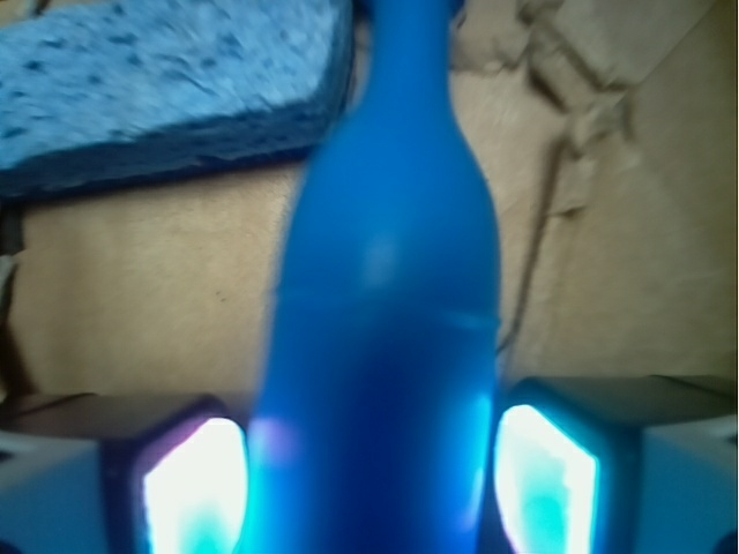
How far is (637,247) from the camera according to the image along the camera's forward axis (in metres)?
0.081

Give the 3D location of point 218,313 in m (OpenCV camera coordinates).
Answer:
(-0.029, 0.007, 0.083)

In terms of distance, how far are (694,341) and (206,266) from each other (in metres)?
0.112

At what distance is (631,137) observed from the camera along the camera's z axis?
8.1 centimetres

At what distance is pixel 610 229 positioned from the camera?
8.1 cm

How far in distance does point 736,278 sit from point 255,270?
0.112 m

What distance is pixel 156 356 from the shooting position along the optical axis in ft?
0.273

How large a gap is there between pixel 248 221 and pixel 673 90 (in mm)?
104

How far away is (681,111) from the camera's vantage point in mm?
81

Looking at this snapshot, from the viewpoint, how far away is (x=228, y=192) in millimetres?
83

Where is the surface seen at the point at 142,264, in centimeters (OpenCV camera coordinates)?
(-4.7, -0.4, 8.3)

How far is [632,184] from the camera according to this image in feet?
0.266

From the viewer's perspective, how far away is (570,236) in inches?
3.20

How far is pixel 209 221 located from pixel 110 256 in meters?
0.024

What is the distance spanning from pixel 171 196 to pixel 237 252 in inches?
0.77

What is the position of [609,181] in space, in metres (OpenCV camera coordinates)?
(0.057, -0.022, 0.081)

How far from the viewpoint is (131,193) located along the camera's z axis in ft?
0.274

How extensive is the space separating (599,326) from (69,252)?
0.394 ft
